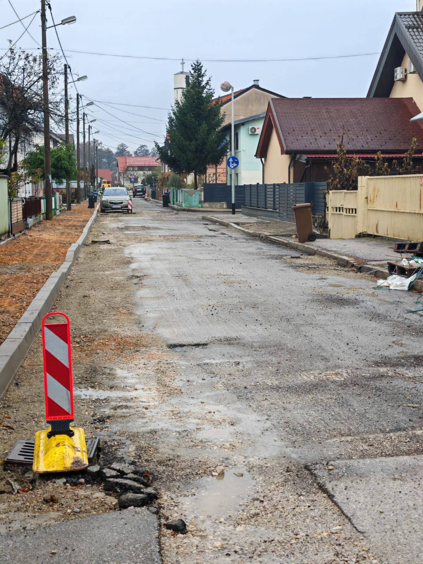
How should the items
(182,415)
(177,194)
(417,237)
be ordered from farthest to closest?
(177,194) > (417,237) > (182,415)

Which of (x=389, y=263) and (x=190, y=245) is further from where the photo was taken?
(x=190, y=245)

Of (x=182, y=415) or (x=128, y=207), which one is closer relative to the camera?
(x=182, y=415)

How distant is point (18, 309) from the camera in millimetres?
8758

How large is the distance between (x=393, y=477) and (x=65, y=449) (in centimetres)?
197

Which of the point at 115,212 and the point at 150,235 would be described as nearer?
the point at 150,235

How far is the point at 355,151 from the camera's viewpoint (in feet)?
101

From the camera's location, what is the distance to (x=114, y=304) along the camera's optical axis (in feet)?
32.2

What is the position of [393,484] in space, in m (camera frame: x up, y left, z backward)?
(-1.16, -1.04, -3.81)

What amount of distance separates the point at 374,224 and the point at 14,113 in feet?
56.2

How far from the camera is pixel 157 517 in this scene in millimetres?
3455

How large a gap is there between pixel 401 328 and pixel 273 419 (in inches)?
144

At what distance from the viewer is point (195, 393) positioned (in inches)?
220

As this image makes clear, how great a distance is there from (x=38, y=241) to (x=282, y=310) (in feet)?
39.7

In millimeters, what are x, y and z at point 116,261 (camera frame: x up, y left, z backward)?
(484, 2230, -15664)

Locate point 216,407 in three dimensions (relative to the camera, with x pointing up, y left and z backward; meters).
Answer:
(-0.98, -0.04, -5.23)

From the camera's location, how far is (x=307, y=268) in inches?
563

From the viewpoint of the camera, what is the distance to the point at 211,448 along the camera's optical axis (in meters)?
4.40

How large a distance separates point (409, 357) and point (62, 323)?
3855mm

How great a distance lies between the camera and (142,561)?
3.06 m

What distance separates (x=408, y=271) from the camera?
38.0 ft

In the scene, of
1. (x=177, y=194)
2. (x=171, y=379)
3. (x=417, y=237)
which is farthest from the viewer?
(x=177, y=194)

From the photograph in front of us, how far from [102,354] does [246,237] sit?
16.9 metres
